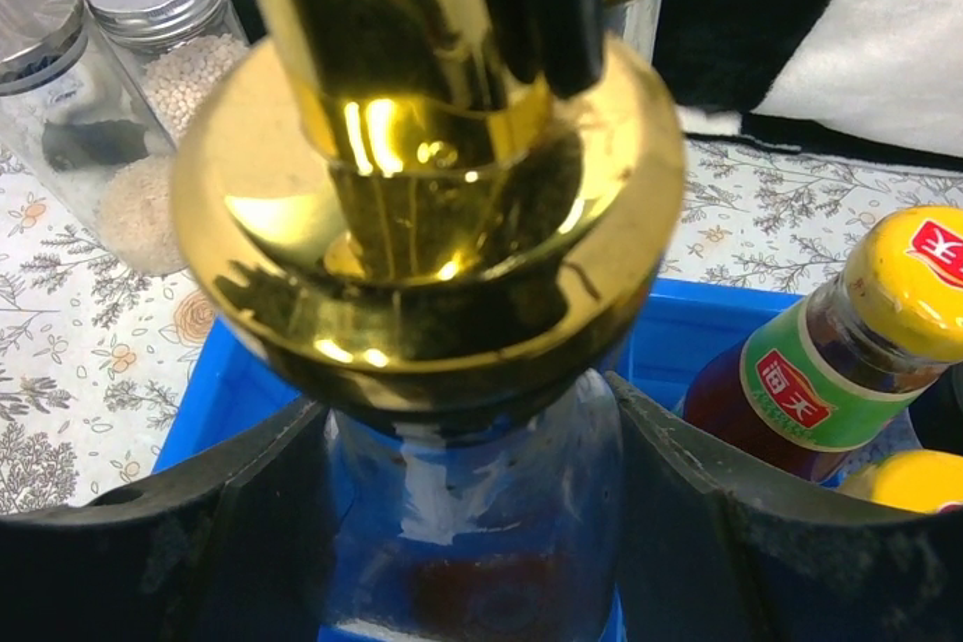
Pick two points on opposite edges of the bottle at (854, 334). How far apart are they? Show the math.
Actual size ≈ 3.4 cm
Edges: (819, 288), (907, 404)
Size in pixels = √((907 - 819)² + (404 - 288)²) = 146 px
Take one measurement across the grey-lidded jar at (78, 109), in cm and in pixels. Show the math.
Actual size ≈ 6.3 cm
Edges: (24, 161), (122, 67)
Size in pixels = √((122 - 24)² + (161 - 67)²) = 136 px
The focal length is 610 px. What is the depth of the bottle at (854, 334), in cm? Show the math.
Distance = focal length · actual size / size in pixels = 610 · 3.4 / 146 = 14.2 cm
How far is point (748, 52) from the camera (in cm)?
34.8
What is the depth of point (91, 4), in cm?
25.5
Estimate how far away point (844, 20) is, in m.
0.318
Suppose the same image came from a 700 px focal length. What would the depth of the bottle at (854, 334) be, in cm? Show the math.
Distance = focal length · actual size / size in pixels = 700 · 3.4 / 146 = 16.3 cm
